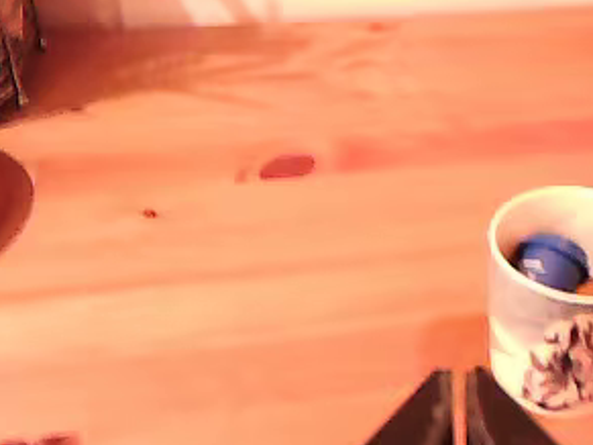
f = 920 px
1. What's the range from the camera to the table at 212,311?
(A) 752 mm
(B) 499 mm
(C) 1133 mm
B
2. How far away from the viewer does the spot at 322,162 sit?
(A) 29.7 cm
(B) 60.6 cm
B
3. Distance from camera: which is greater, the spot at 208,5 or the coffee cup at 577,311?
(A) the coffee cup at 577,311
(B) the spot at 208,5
B
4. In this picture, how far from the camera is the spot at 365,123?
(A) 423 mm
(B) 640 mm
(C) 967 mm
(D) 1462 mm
B
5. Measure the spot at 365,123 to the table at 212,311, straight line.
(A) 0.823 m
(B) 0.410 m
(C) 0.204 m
C
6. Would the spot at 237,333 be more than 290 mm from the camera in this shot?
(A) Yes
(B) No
A
